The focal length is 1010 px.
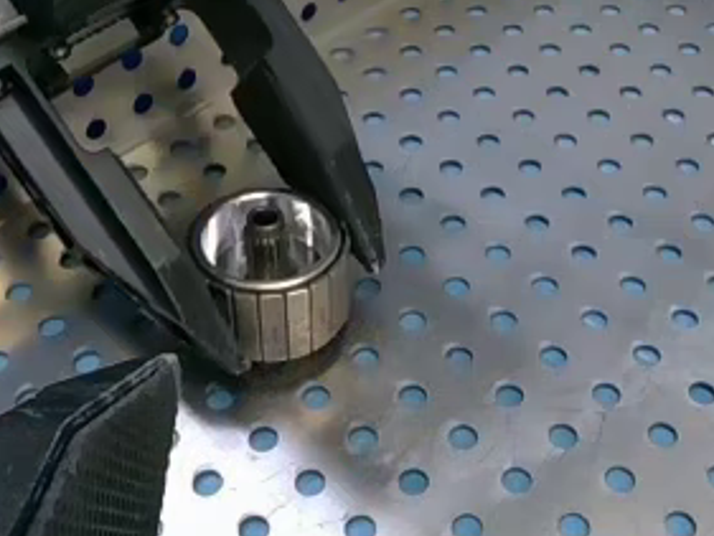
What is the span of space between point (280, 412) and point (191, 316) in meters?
0.029

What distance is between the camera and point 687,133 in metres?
0.272

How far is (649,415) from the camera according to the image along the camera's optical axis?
21.2cm

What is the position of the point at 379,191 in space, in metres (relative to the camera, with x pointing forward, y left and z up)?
(0.262, -0.006, 0.020)

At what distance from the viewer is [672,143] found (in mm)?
269

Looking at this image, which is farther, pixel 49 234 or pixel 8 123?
pixel 49 234

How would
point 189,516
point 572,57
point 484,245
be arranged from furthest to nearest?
point 572,57 > point 484,245 > point 189,516

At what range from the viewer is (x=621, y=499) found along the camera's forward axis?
199mm

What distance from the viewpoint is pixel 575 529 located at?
0.195 metres

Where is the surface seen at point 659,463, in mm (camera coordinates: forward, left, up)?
(203, -62, -40)

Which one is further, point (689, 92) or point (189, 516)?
point (689, 92)

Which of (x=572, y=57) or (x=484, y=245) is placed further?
(x=572, y=57)

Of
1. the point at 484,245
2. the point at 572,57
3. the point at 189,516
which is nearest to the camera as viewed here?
the point at 189,516

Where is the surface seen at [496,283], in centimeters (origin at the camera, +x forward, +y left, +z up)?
(23.8, -3.3, -0.4)

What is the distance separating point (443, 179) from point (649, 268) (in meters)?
0.058

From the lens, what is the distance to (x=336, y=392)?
8.60 inches

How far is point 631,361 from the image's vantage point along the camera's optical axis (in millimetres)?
221

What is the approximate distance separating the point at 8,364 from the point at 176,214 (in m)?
0.058

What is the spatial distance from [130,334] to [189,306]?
32 mm

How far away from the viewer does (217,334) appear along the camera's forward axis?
8.28 inches

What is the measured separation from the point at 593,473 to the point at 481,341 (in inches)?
1.57

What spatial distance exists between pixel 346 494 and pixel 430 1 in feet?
0.591

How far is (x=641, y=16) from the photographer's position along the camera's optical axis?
12.22 inches
